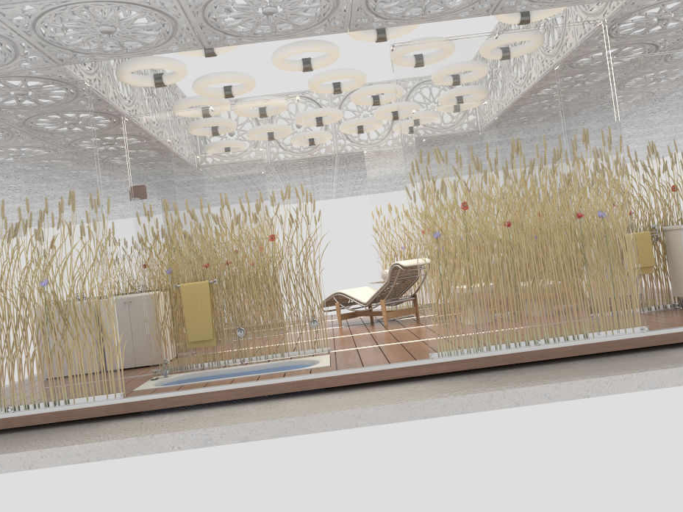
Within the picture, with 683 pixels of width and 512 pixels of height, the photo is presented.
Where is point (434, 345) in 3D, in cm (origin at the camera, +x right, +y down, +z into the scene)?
(75, 73, 530)

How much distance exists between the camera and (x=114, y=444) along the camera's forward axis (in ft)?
15.0

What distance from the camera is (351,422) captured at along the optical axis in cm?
461

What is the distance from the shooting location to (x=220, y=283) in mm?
6516

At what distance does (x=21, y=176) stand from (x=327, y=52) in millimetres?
3106

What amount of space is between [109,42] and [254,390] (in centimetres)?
313

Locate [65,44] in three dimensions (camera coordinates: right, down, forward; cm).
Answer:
(-211, -162, 496)

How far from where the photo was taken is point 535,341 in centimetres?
532

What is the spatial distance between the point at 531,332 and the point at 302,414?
201 cm

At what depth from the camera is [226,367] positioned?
6354 millimetres

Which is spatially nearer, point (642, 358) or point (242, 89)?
point (642, 358)

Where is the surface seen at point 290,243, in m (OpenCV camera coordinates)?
(-0.52, -0.13, 6.54)

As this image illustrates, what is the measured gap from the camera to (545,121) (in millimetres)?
5354

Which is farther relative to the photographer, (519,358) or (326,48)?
(326,48)

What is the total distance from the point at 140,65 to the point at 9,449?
12.0ft

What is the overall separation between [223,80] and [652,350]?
499cm

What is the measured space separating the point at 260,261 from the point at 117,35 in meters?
2.52

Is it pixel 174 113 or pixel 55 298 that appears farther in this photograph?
pixel 174 113

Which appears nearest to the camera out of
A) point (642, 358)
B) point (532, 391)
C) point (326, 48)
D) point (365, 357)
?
point (532, 391)

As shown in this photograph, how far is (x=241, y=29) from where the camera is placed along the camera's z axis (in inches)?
202

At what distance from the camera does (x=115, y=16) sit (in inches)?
180

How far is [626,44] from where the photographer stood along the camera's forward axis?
686 centimetres

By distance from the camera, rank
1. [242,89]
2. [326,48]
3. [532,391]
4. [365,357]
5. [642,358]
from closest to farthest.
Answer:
[532,391], [642,358], [365,357], [326,48], [242,89]
